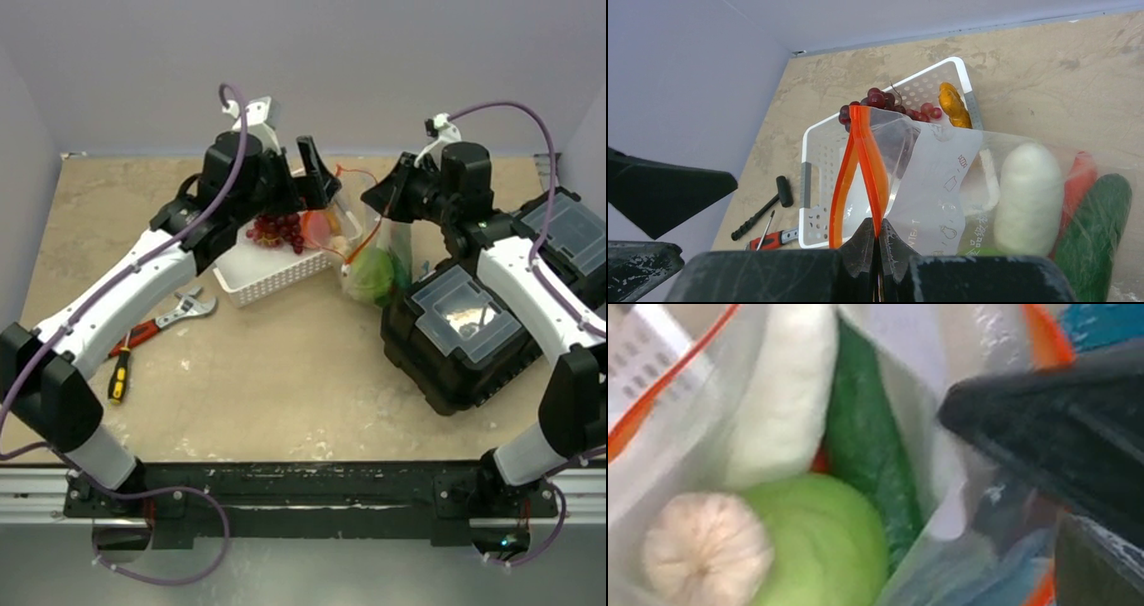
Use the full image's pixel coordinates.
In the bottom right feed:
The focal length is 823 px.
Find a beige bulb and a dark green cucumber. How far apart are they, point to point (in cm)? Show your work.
Beige bulb: pixel (705, 554), depth ≈ 30.7 cm
Dark green cucumber: pixel (867, 439), depth ≈ 42.4 cm
Gap in the image plane ≈ 7.3 cm
Depth gap = 42.4 - 30.7 = 11.7 cm
Total distance = sqrt(gap in the image plane^2 + depth gap^2) = sqrt(7.3^2 + 11.7^2) = 13.8 cm
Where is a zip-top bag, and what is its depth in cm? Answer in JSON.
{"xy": [962, 601], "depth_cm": 26.3}
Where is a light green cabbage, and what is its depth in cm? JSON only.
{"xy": [839, 554], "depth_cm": 35.1}
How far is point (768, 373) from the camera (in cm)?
38.5
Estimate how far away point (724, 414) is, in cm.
38.0
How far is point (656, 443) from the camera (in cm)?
36.1
